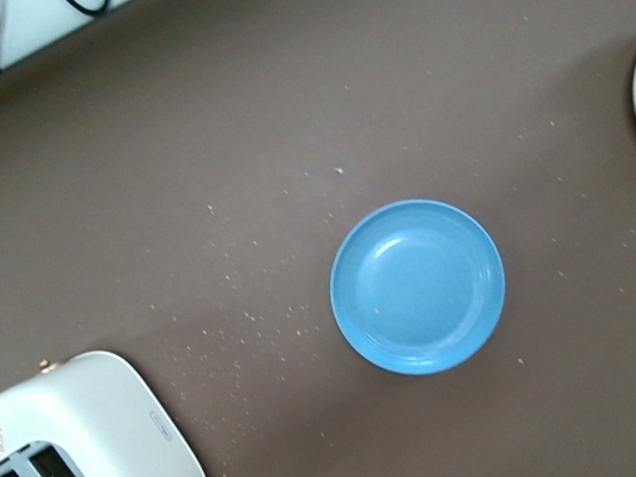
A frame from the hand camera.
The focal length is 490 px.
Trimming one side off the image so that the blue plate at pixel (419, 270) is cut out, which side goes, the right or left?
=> right
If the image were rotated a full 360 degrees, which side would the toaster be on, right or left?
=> left
